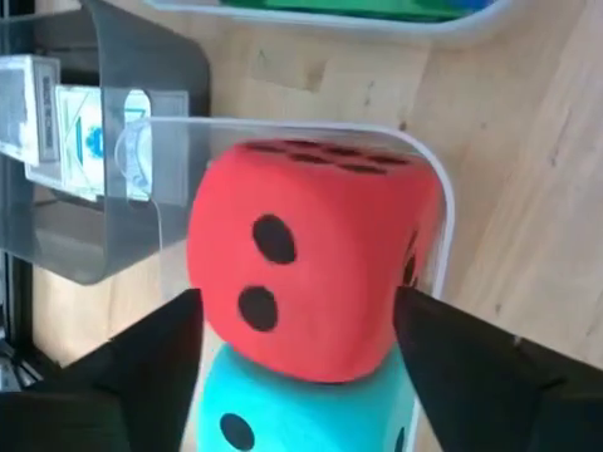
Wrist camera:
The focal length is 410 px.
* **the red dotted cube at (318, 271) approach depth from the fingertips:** 2cm
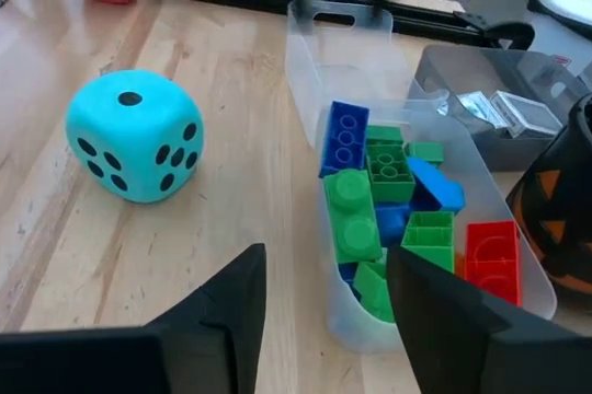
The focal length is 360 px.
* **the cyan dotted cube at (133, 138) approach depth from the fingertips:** 16cm
